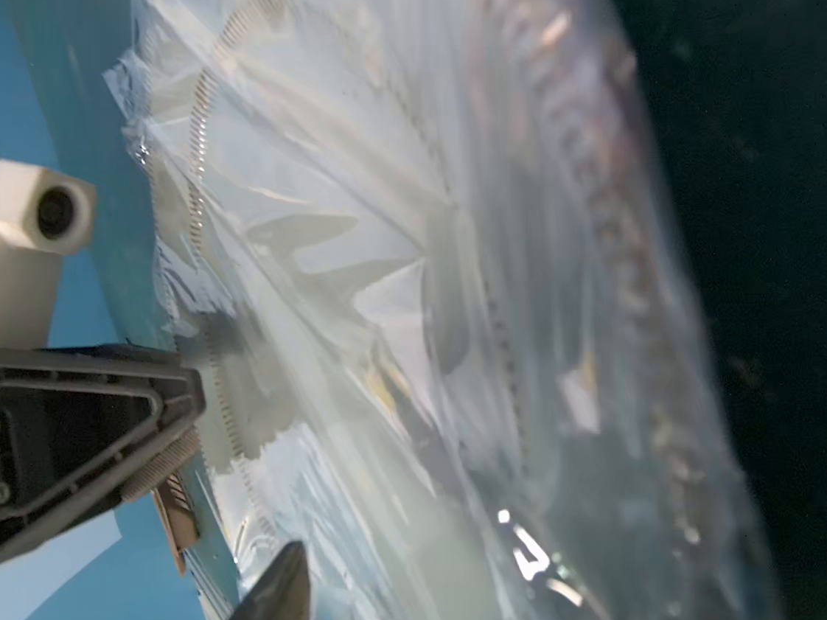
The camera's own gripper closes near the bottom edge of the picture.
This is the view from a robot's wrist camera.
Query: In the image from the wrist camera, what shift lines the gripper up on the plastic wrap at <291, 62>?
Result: Approximately 34 millimetres to the left and 84 millimetres up.
